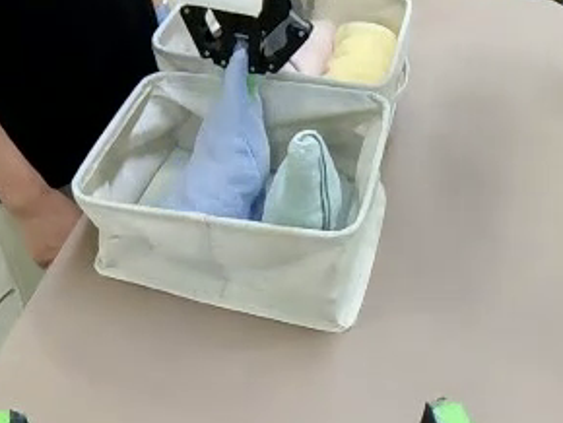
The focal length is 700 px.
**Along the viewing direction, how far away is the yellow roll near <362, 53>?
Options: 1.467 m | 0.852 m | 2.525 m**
0.852 m

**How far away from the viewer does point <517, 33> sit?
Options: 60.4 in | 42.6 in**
42.6 in

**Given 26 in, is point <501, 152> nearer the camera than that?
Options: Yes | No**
No

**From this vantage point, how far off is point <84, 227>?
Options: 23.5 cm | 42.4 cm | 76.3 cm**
76.3 cm

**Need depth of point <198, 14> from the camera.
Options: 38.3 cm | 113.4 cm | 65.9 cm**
65.9 cm

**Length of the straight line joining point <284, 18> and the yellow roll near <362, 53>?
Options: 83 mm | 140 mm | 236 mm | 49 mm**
236 mm

